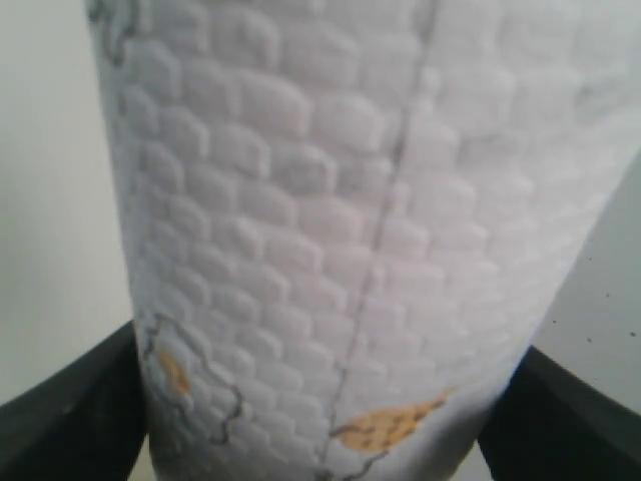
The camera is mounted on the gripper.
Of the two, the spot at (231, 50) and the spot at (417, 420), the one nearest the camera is the spot at (231, 50).
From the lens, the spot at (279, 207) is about 56 millimetres away.
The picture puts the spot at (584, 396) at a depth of 77 millimetres.
